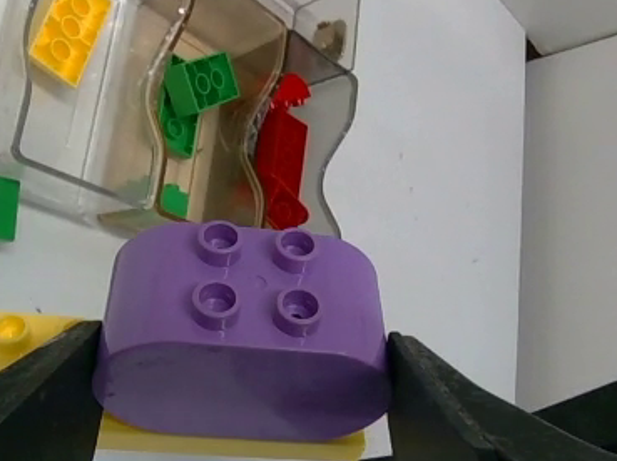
Would you say pixel column 540, row 116 or pixel column 363, row 379 is farther from the camera? Format: JSON
Answer:
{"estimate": "pixel column 540, row 116"}
I'm checking: pixel column 266, row 301 further than 10 cm from the camera? Format: JSON
Answer:
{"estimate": true}
whats closer to the camera pixel column 9, row 124 or pixel column 97, row 386
Format: JSON
Answer:
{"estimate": "pixel column 97, row 386"}
So how far away from us is pixel column 196, row 435 in this picture? Measure in cm. Format: JSON
Answer:
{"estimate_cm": 14.4}
Pixel column 9, row 124 to pixel column 97, row 386, how far? Measure in cm. Format: JSON
Answer:
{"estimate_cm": 21.5}
From this vantage point, how far off is pixel column 265, row 263? Measure in cm. Format: JSON
Answer:
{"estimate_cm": 13.5}
